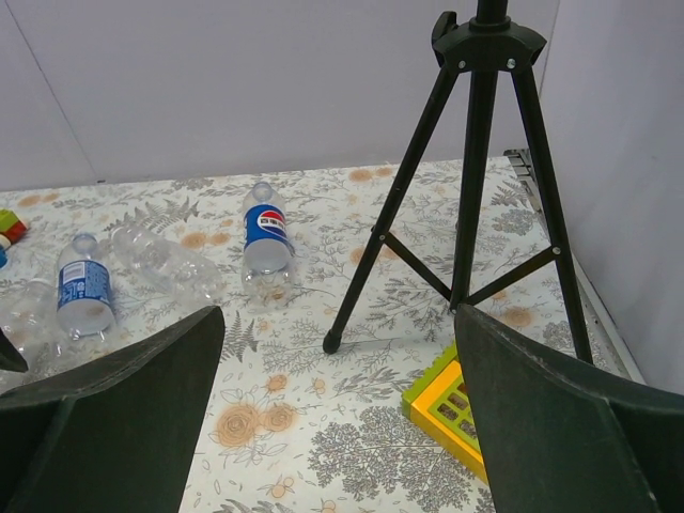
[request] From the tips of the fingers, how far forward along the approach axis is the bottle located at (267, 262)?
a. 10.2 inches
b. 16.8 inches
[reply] a
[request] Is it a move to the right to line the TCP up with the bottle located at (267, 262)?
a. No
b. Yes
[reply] a
